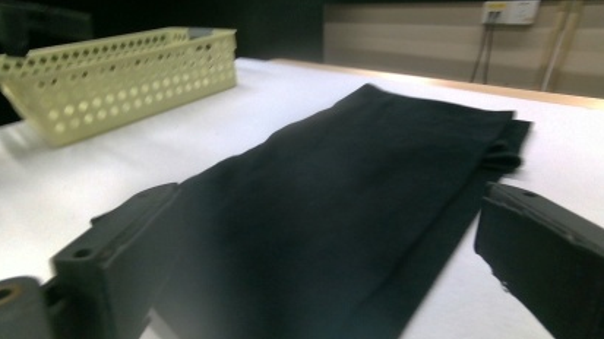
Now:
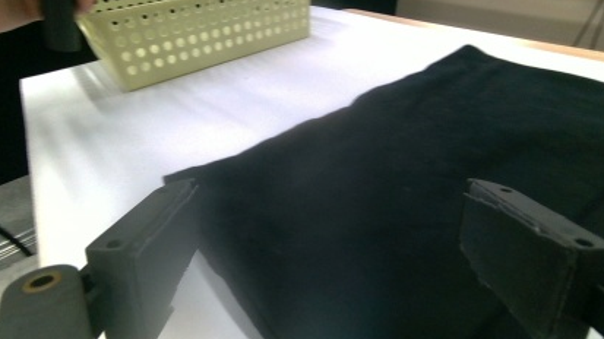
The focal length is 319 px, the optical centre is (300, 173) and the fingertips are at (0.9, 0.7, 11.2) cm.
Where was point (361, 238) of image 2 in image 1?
[272, 249]
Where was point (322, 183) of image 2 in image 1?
[240, 208]
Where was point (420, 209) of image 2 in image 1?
[322, 219]
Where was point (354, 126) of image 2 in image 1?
[269, 158]
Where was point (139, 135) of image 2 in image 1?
[70, 186]
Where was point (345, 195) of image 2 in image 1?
[259, 215]
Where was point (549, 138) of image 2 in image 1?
[425, 151]
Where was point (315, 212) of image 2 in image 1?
[233, 232]
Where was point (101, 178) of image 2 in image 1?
[30, 230]
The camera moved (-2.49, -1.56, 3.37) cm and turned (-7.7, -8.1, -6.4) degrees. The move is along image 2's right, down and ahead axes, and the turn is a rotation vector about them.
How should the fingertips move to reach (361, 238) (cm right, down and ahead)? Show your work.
Match in image 1: (272, 249)
Lens distortion: small
With the camera's turn undone = (272, 249) rotated by (7.7, 8.1, 6.4) degrees = (312, 204)
Shift in x = 312 − 361 = -49 px
Pixels from centre = 312 − 300 = 12 px
Depth = (focal length × move right − pixels from centre × move ahead) ÷ shift = (319 × (-2.49) − 12 × 3.37) ÷ (-49) = (-794.31 − 40.44) ÷ (-49) = -834.75 ÷ (-49) = 17.0 cm
Right of the camera = (x − centre x) × depth ÷ focal length = (361 − 300) × 17.0 ÷ 319 = 3.3 cm
Down from the camera = (y − centre y) × depth ÷ focal length = (238 − 173) × 17.0 ÷ 319 = 3.5 cm
Offset = (right, down, depth) − fingertips = (3.3, 3.5, 17.0) − (0.9, 0.7, 11.2) = (2.4, 2.8, 5.8) cm
Between the fingers? no
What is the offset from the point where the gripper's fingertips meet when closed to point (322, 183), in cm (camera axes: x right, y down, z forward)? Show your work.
Match in image 1: (240, 208)
Lens distortion: small
With the camera's turn undone = (240, 208) rotated by (7.7, 8.1, 6.4) degrees = (285, 161)
Shift in x = 285 − 322 = -37 px
Pixels from centre = 285 − 300 = -15 px
Depth = (focal length × move right − pixels from centre × move ahead) ÷ shift = (319 × (-2.49) − (-15) × 3.37) ÷ (-37) = (-794.31 − (-50.55)) ÷ (-37) = -743.76 ÷ (-37) = 20.1 cm
Right of the camera = (x − centre x) × depth ÷ focal length = (322 − 300) × 20.1 ÷ 319 = 1.4 cm
Down from the camera = (y − centre y) × depth ÷ focal length = (183 − 173) × 20.1 ÷ 319 = 0.6 cm
Offset = (right, down, depth) − fingertips = (1.4, 0.6, 20.1) − (0.9, 0.7, 11.2) = (0.5, -0.1, 8.9) cm
Between the fingers? no
